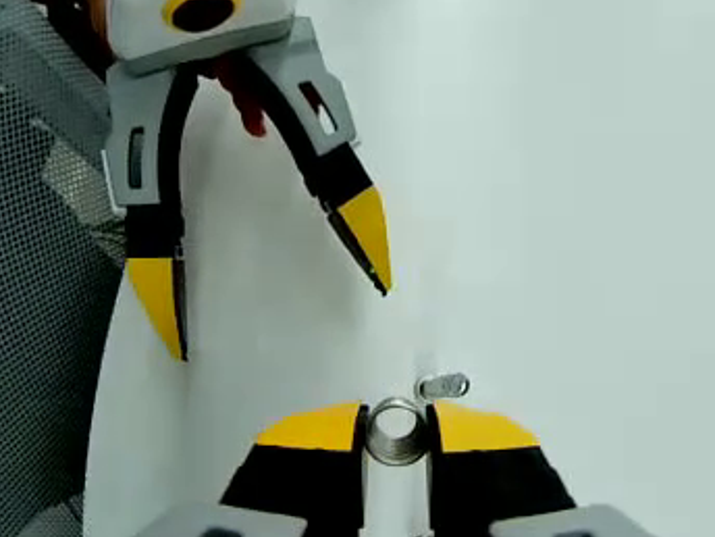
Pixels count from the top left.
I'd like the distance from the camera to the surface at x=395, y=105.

29.5 centimeters

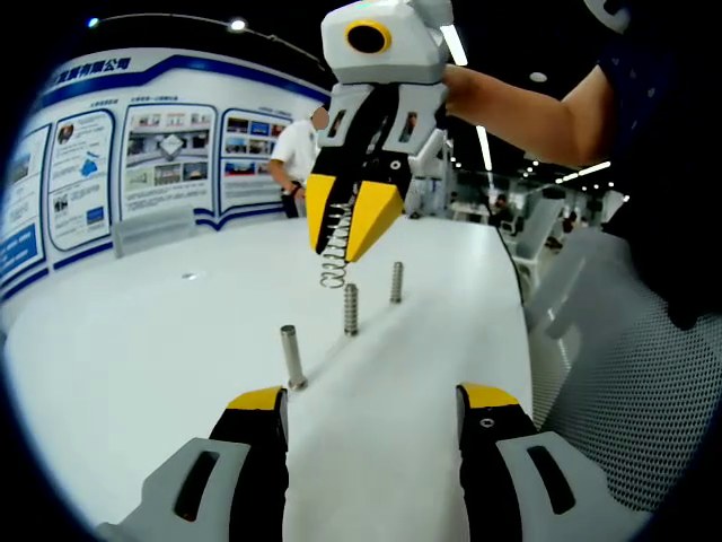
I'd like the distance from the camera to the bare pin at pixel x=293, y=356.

16.5 centimeters

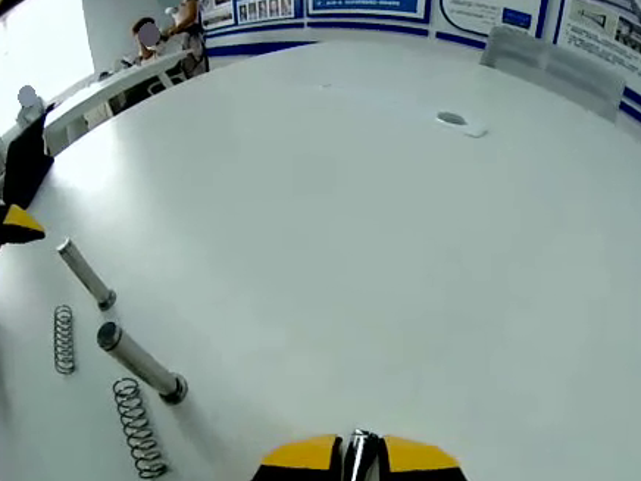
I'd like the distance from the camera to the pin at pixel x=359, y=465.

9.6 centimeters

